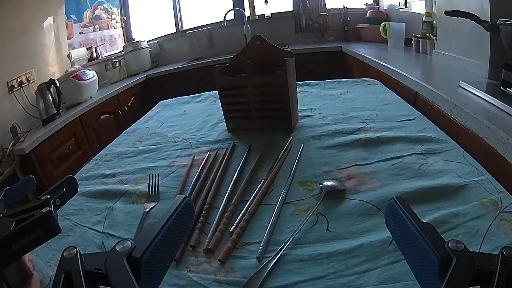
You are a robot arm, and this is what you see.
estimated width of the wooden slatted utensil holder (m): 0.152
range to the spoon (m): 0.163
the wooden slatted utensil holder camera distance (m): 0.402
